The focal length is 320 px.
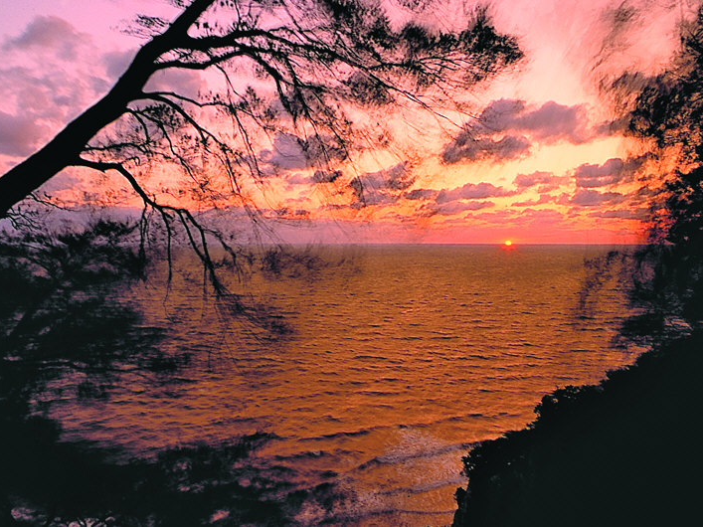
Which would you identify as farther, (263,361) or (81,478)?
(263,361)

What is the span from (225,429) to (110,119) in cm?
1058

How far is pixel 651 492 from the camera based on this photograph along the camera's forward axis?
3554 millimetres

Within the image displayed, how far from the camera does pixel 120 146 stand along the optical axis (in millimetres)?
4800

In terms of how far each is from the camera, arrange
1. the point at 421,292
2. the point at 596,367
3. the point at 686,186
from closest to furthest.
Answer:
the point at 686,186, the point at 596,367, the point at 421,292

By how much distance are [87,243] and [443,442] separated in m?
11.3

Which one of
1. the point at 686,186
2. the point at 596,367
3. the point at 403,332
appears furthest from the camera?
the point at 403,332

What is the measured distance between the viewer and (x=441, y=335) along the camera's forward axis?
78.9 ft

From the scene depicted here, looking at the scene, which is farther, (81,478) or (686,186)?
(686,186)

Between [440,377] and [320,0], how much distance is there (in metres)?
15.8

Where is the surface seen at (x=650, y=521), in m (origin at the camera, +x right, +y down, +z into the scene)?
(3.02, 2.62, 3.28)

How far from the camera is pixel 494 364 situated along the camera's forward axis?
1793cm

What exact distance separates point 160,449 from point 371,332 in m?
16.9

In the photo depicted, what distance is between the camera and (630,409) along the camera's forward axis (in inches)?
193

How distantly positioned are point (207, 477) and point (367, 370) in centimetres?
977

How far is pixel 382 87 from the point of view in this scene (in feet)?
14.6

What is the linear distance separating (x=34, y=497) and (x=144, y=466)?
2248mm

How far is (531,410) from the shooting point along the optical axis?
1261cm

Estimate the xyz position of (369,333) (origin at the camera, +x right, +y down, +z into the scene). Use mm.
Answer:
(1324, 5456, 24539)

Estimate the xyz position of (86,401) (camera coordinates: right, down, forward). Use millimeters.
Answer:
(-11177, 5793, 12973)

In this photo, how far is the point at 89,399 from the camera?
13.1 meters

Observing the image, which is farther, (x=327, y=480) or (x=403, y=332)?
(x=403, y=332)

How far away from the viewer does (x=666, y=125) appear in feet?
33.2
